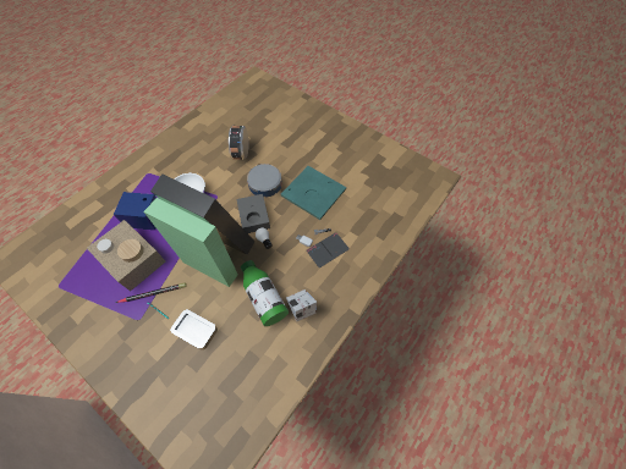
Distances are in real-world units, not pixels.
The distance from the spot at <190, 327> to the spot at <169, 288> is 0.099 meters.
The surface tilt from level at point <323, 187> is 0 deg.
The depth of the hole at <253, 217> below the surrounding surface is 0.015 meters.
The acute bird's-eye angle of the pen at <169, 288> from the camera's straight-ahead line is 73 deg.
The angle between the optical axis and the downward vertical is 29 deg.
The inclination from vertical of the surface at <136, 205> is 89 deg.
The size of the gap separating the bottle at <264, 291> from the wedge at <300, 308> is 0.008 meters.
